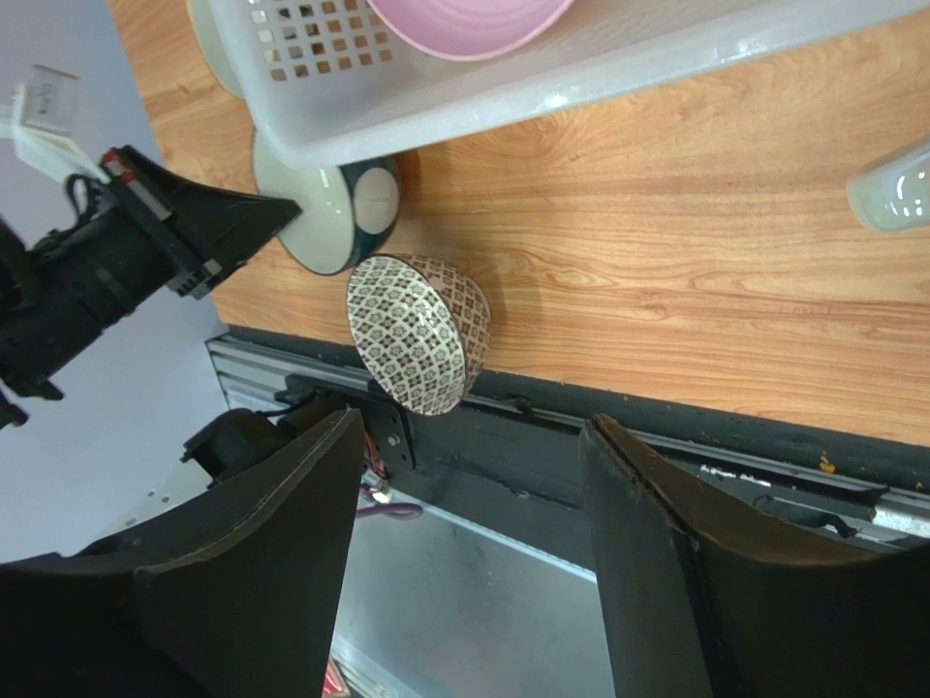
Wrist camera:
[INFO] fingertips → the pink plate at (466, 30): 264 mm.
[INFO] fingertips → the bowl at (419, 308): 250 mm.
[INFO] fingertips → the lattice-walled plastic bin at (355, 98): 281 mm.
